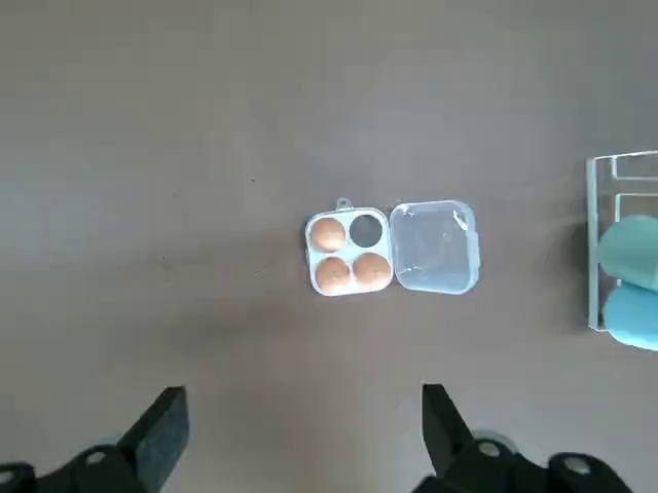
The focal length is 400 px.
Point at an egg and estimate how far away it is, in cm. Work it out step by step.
Location: (327, 231)
Edges: (328, 218), (328, 252)
Size in the image = 252 - 218 = 34 px
Real size ≈ 4.1 cm
Distance from the camera = focal length × real size / size in the image = 400 × 4.1 / 34 = 48.2 cm
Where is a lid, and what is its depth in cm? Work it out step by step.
Location: (435, 241)
Edges: (432, 201), (438, 291)
Size in the image = √((438 - 432)² + (291 - 201)²) = 90 px
Real size ≈ 10.5 cm
Distance from the camera = focal length × real size / size in the image = 400 × 10.5 / 90 = 46.7 cm
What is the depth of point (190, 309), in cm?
53.0
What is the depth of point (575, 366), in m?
0.546
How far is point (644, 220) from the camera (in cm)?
43.3
